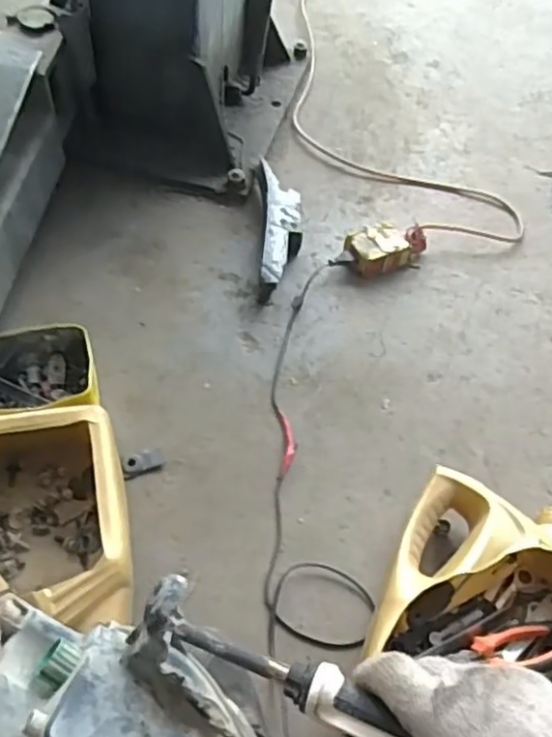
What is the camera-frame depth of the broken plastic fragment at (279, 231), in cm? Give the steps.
Edge pixels: (265, 159), (266, 303)
Physical span parallel to the image plane ≈ 22.5 cm
Span in the image = √((266 - 265)² + (303 - 159)²) = 144 px
Focal length ≈ 680 px
Depth = focal length × physical span / span in the image = 680 × 22.5 / 144 = 106.2 cm
